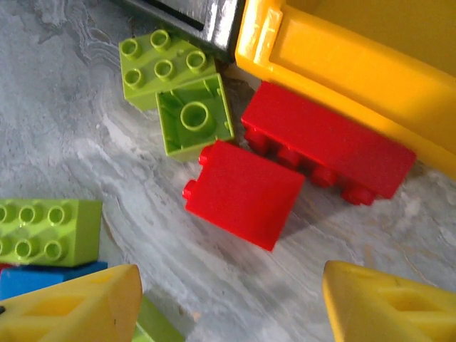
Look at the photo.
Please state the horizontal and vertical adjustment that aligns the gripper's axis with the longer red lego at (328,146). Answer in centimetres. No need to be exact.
right: 4cm; up: 4cm
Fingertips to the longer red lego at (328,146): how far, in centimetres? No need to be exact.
6cm
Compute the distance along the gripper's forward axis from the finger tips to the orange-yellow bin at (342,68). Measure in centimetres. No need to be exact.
4cm
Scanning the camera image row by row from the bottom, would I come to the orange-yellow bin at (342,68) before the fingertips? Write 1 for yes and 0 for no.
0
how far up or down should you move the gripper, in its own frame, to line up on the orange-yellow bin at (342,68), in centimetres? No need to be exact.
up: 6cm
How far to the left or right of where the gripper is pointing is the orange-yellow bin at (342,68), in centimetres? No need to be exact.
right: 4cm
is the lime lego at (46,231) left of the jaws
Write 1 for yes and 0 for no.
1
